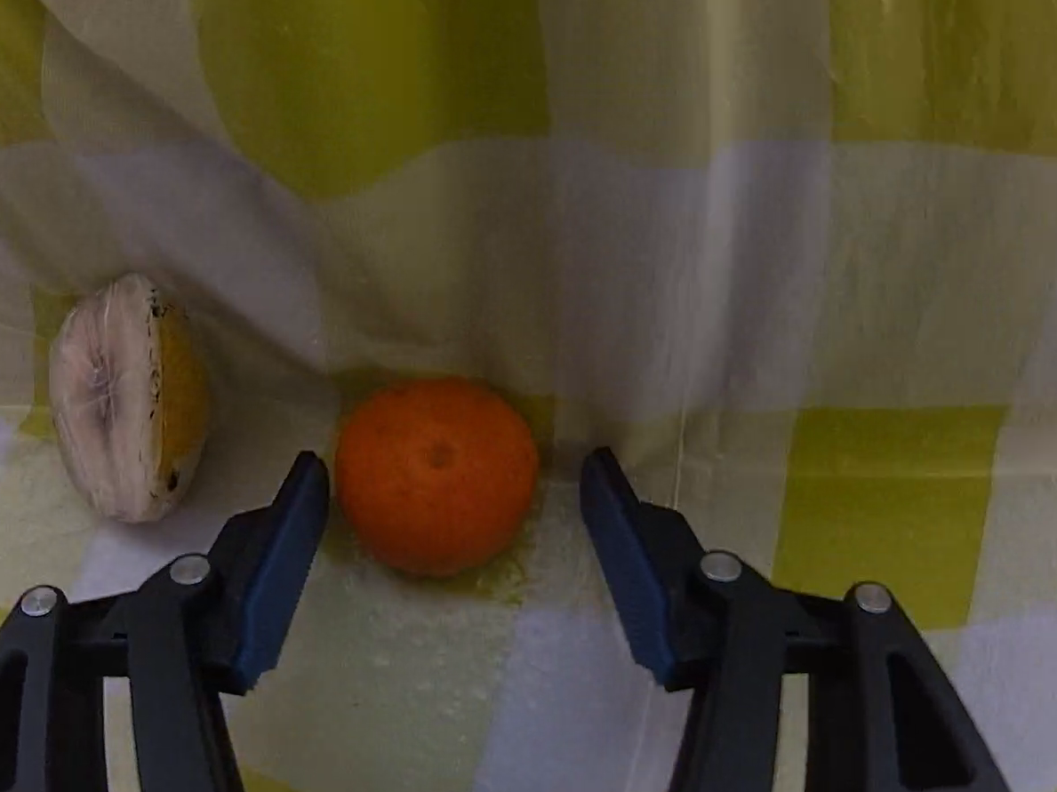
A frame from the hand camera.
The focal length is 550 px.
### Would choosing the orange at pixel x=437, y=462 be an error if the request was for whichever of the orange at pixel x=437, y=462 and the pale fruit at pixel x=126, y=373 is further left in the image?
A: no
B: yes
B

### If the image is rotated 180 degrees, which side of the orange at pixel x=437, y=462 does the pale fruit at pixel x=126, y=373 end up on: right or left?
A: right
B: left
A

